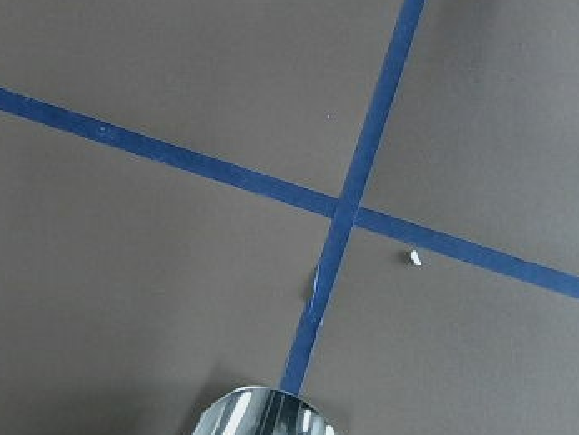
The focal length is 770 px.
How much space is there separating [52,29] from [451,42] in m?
0.193

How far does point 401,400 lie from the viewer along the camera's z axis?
0.371 meters

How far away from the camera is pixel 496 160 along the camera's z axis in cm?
37.5

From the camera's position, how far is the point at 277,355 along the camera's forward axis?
367 millimetres

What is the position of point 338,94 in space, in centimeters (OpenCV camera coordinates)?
(2.4, -6.0, 36.9)

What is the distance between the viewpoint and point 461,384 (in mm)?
373

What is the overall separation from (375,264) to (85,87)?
0.529 feet

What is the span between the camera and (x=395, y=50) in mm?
371

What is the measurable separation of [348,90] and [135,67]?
0.337 ft

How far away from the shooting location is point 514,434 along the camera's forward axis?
375 millimetres

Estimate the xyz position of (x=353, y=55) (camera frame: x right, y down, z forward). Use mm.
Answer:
(31, -78, 369)

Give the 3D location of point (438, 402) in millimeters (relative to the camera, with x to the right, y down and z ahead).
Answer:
(70, 87, 372)

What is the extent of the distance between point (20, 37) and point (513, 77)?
238mm

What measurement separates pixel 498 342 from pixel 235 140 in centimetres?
15.8

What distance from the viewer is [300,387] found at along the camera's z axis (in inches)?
14.47

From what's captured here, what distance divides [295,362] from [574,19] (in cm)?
21.6

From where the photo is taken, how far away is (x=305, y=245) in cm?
36.8

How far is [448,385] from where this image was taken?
373 millimetres
